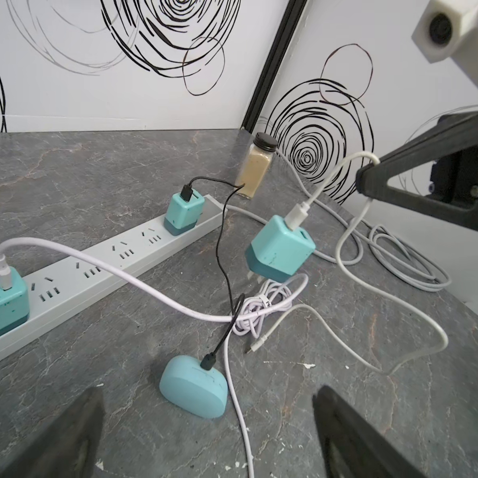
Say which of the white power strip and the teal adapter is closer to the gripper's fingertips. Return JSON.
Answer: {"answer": "white power strip"}
